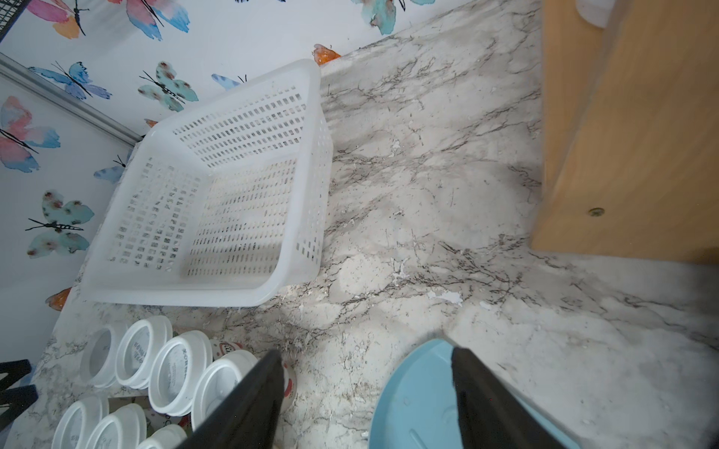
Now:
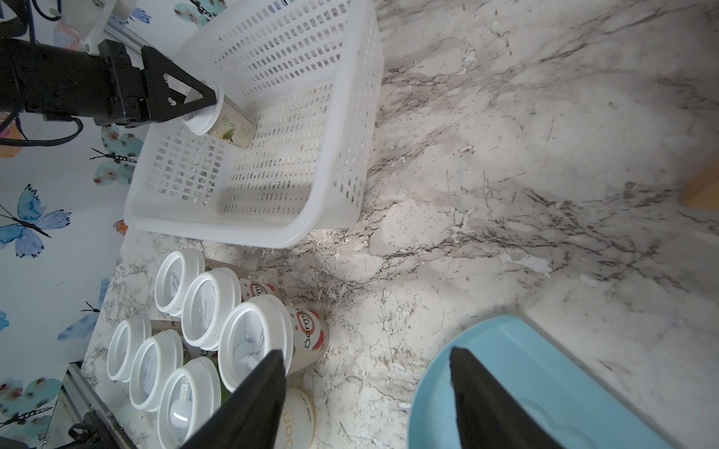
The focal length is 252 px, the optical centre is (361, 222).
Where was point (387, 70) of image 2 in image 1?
[336, 151]
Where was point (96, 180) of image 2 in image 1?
[30, 252]
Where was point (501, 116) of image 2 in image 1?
[420, 189]
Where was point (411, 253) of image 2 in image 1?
[363, 298]
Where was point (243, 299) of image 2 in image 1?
[214, 358]
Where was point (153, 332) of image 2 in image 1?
[110, 411]
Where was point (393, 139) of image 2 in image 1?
[344, 205]
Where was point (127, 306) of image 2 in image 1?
[60, 393]
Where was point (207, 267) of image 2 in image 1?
[174, 333]
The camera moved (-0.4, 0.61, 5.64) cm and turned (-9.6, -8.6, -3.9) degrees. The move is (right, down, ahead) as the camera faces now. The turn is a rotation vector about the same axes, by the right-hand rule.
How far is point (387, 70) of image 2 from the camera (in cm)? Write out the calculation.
Same point in image 1: (336, 151)
Lens distortion: small, but non-square pixels can throw off triangulation
Estimated depth ≈ 29.6 cm
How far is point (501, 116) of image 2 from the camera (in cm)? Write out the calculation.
Same point in image 1: (420, 189)
Lens distortion: small
Without the rotation = (420, 189) rotated by (9.6, 8.6, 3.9) degrees = (469, 148)
Shift in x = 469 - 501 = -32 px
Pixels from centre = 469 - 361 = 108 px
Depth = (focal length × move right - pixels from centre × move ahead) / shift = (252 × (-0.4) - 108 × 5.64) / (-32) = (-100.8 - 609.12) / (-32) = -709.92 / (-32) = 22.2 cm
